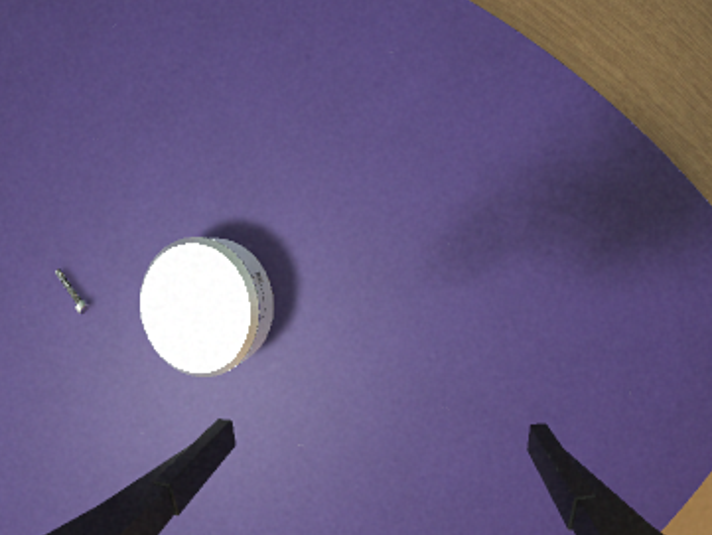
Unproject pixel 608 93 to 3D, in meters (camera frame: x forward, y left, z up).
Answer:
(1.067, -0.782, 0.577)

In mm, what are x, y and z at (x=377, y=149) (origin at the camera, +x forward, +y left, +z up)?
(250, -13, 74)

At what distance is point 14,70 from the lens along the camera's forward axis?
0.962 feet

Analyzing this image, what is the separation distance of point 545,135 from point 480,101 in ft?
0.15

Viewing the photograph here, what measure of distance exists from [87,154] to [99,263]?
89 mm

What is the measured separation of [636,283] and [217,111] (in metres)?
0.31

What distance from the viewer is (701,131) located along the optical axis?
3.344ft

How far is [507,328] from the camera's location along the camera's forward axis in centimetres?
24.3

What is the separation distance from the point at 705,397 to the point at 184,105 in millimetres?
445

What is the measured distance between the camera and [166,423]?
0.28m

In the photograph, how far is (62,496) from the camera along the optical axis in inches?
11.85

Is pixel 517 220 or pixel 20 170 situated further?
pixel 20 170

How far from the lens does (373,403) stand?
25.5cm

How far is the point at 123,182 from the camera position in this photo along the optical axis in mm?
275

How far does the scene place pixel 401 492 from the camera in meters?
0.26
